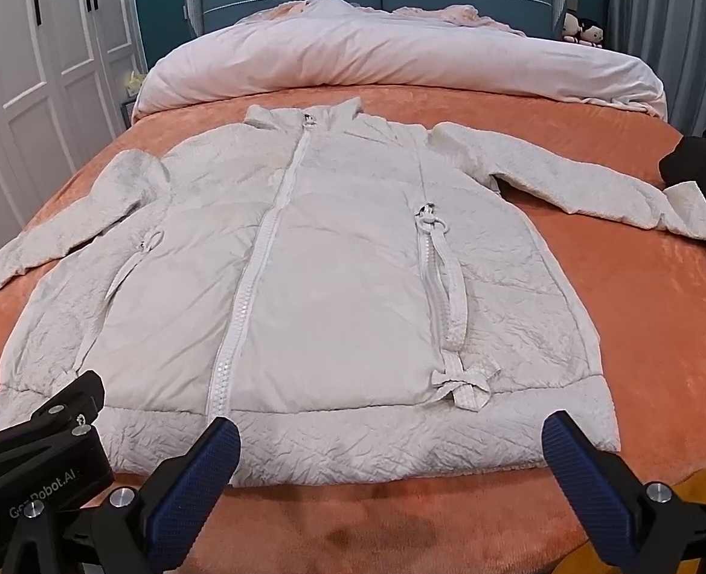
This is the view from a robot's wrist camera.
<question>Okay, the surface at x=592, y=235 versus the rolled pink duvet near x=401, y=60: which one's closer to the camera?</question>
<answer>The surface at x=592, y=235, I think.</answer>
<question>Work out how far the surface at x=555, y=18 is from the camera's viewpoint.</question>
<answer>About 136.7 cm.</answer>
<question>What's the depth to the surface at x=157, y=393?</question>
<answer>I'd estimate 21.1 cm.</answer>
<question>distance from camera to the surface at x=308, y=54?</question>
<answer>The camera is 90.7 cm from the surface at x=308, y=54.</answer>
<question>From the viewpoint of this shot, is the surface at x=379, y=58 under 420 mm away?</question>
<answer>nope</answer>
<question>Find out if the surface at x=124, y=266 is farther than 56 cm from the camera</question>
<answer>nope</answer>
